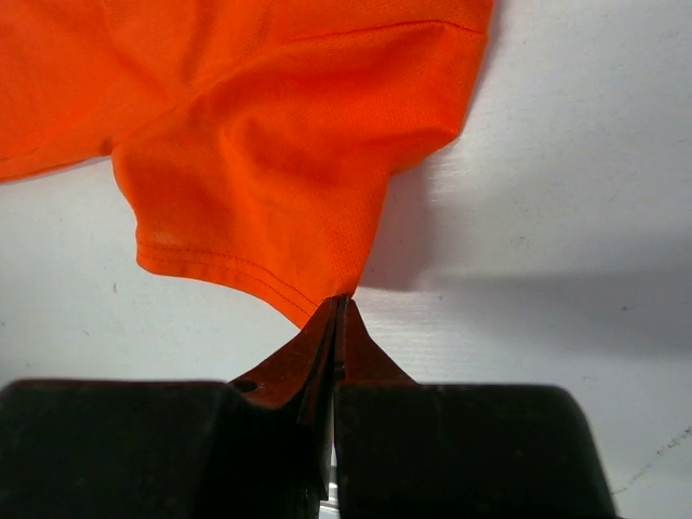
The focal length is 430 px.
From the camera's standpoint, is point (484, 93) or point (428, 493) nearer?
point (428, 493)

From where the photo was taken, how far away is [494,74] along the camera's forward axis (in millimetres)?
145

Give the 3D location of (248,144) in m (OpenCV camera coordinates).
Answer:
(-0.047, -0.050, 0.187)

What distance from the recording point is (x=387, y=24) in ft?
0.502

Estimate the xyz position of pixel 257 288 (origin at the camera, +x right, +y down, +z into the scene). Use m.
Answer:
(-0.048, 0.015, 0.211)

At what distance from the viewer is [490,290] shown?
16.8cm

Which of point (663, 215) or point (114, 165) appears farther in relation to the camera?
point (114, 165)

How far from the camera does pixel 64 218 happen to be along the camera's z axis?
0.274 meters

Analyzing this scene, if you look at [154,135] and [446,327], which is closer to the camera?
[446,327]

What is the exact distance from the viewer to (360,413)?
0.106 ft

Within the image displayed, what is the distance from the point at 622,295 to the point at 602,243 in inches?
0.79

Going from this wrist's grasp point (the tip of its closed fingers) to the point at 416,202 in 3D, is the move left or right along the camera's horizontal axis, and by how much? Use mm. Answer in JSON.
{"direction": "right", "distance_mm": 30}

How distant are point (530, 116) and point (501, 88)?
0.014 meters

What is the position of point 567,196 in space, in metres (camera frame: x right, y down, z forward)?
(0.074, -0.021, 0.147)

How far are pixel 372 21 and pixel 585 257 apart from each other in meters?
0.115

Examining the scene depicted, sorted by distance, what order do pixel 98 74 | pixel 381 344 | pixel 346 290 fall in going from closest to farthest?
pixel 346 290 → pixel 381 344 → pixel 98 74

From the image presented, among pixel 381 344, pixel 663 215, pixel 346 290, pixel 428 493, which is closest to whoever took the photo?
pixel 428 493

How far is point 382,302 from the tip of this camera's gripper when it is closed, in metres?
0.045

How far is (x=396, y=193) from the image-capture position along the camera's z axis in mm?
173

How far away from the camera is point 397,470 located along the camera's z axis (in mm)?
30

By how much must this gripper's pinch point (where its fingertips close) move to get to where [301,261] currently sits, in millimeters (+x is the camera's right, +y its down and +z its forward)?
(-18, -17, 37)

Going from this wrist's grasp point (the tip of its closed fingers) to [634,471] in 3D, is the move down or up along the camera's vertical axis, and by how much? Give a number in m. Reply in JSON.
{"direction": "down", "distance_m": 0.066}

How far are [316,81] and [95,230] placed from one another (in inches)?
7.14

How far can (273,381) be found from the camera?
0.078 metres

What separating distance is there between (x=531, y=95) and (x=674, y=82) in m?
0.040

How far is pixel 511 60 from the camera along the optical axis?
0.465ft

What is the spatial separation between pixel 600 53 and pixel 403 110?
0.066 metres
